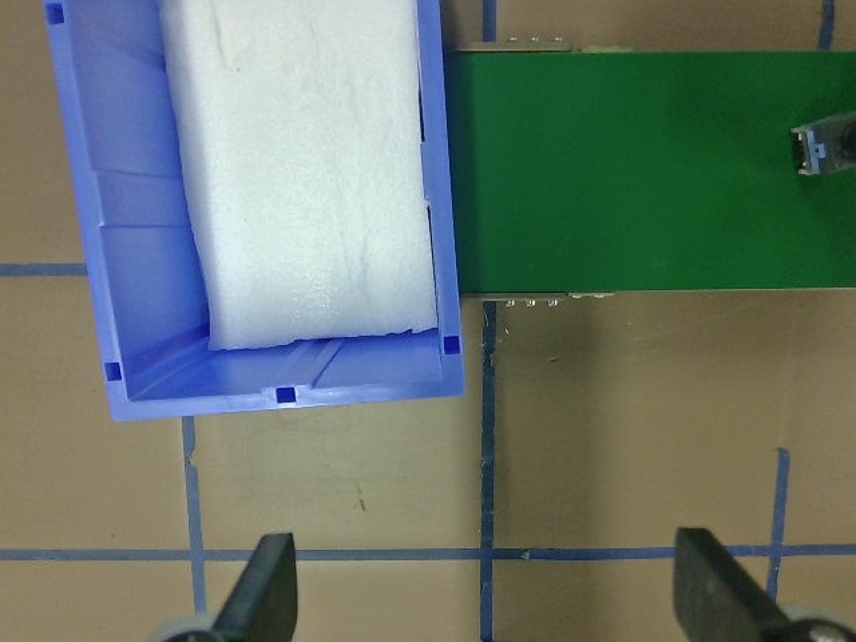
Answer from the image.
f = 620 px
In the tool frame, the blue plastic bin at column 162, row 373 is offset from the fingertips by 7.1 inches to the left, 0.0 inches up and 8.7 inches forward.
